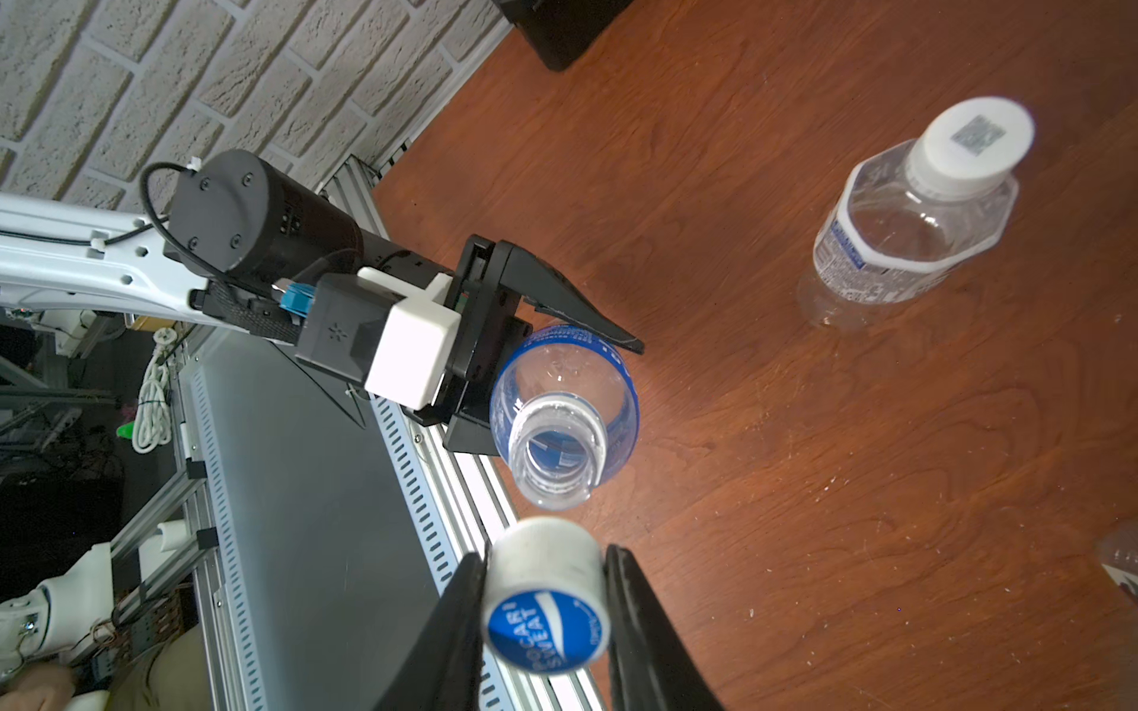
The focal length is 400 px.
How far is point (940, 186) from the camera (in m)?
0.155
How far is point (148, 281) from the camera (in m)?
0.259
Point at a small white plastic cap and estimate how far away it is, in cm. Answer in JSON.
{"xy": [966, 154], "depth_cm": 14.5}
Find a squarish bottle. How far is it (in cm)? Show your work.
Location: (922, 211)
Edge pixels: (879, 154), (950, 268)
Span in the image = √((950 - 879)² + (268 - 154)²) = 134 px
Actual span ≈ 5.8 cm
Distance from the camera = focal length · actual span / span in the image = 400 · 5.8 / 134 = 17.3 cm
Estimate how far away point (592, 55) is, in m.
0.470
